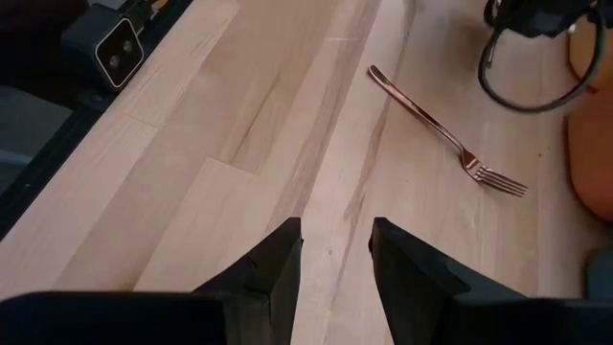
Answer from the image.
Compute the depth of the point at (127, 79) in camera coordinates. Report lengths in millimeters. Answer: 258mm.
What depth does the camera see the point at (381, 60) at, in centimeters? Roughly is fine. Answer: 35cm, roughly.
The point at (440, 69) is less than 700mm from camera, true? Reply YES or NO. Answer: YES
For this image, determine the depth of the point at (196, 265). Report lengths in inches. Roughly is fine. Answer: The camera is 9in from the point at (196, 265).
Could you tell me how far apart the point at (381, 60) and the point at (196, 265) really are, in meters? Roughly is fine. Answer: It comes to 0.28m.
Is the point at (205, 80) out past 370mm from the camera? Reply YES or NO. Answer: NO
